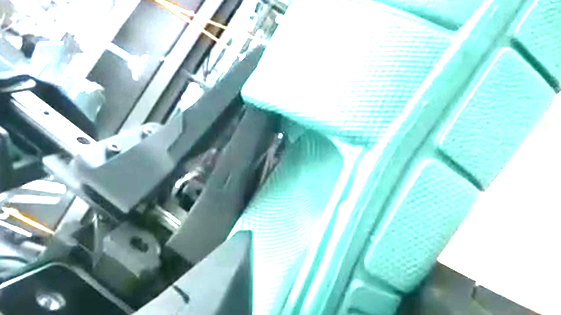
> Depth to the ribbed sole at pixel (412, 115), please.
3.2 in
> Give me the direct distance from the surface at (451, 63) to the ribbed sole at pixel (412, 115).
0.5 in
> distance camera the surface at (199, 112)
6.0 in
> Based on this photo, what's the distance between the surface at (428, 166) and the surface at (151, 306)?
2.2 in
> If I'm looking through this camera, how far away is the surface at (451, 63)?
3.1 in
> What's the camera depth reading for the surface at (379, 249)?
3.2 in
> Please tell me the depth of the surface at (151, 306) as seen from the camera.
2.5 in
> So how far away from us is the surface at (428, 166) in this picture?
3.2 in
